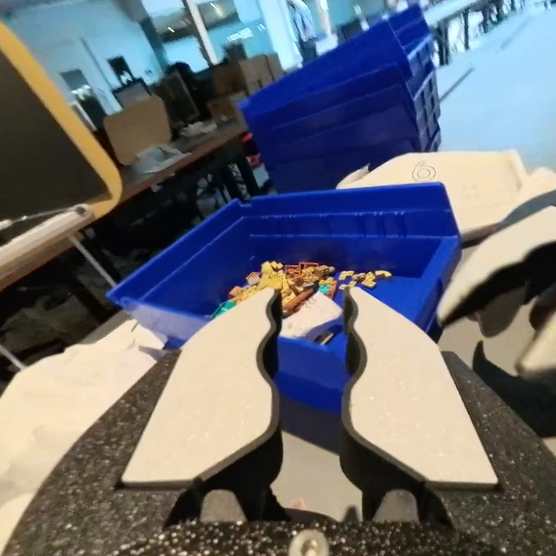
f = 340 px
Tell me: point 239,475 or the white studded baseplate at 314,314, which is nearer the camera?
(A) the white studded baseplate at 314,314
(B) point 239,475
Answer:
B
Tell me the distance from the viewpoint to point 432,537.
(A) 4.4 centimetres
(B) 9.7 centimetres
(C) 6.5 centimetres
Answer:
A
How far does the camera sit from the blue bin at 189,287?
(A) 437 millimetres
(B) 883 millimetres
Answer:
A
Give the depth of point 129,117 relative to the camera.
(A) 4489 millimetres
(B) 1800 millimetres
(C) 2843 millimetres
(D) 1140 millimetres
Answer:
B
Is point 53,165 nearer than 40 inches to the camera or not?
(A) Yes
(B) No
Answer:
A
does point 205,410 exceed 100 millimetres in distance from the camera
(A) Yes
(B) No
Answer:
B
